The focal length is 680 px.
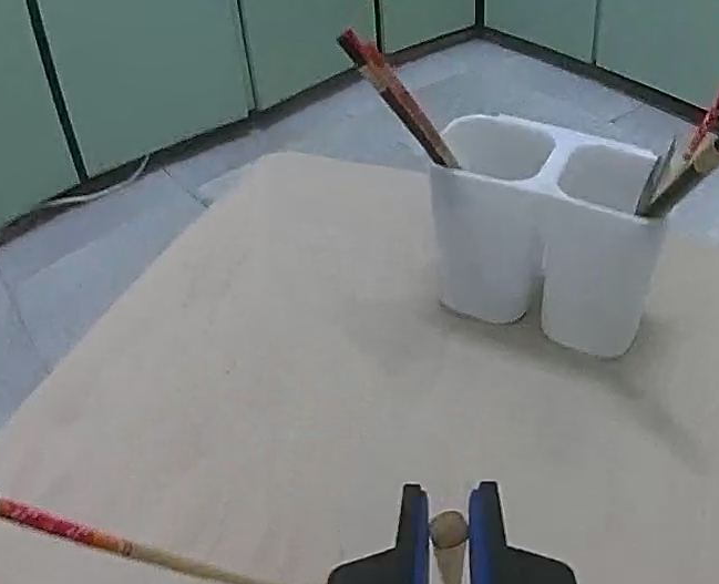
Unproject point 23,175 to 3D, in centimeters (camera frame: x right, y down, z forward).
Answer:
(-80.3, -28.0, 146.4)

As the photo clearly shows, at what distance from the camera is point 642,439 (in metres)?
0.375

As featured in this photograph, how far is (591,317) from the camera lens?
41.0 centimetres

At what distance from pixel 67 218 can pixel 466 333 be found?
1376 millimetres

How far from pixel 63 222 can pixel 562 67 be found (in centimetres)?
150.3

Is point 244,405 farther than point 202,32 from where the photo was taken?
No

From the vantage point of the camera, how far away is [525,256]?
413 mm

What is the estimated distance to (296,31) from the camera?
171.1 centimetres

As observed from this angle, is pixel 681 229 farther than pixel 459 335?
Yes

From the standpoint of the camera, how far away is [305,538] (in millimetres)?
354

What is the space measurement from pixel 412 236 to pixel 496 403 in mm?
178

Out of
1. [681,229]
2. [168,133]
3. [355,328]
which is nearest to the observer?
[355,328]

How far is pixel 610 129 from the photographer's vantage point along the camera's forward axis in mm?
1662

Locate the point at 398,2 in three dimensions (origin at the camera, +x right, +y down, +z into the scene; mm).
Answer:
(96, -856, 1886)

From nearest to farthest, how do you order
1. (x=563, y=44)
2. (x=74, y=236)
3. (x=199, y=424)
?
(x=199, y=424) < (x=74, y=236) < (x=563, y=44)

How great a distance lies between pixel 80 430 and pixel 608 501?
1.106 ft

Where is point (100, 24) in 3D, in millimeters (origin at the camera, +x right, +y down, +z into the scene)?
(-602, -605, 1387)

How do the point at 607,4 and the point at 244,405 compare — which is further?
the point at 607,4

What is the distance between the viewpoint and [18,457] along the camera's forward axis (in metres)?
0.412

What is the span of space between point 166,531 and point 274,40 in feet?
5.031

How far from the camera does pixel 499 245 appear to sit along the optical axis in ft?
1.350

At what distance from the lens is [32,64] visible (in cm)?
134.3

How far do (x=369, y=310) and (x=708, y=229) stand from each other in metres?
1.125
